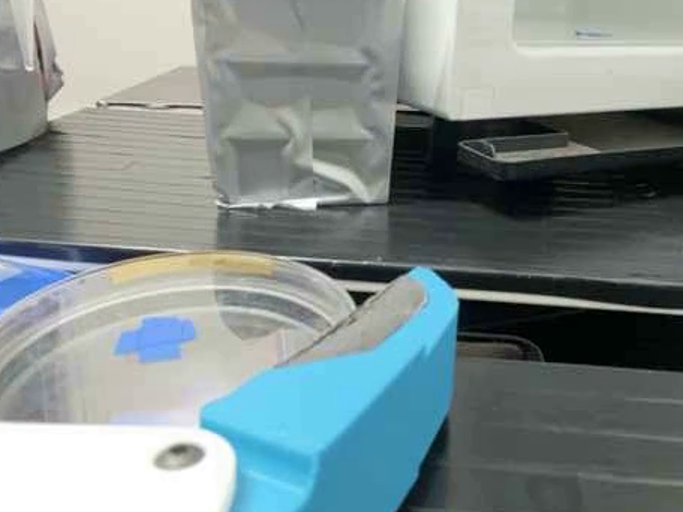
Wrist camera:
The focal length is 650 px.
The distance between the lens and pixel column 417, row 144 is 43.5 centimeters.
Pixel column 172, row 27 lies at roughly 122.7 centimeters from the camera.
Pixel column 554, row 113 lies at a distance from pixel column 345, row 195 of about 12.6 centimeters.
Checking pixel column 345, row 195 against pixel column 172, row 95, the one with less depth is pixel column 345, row 195.
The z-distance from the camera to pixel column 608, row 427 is 15.8 centimeters.
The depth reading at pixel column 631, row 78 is 36.0 centimeters.
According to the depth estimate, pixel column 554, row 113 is 34.8 centimeters from the camera.
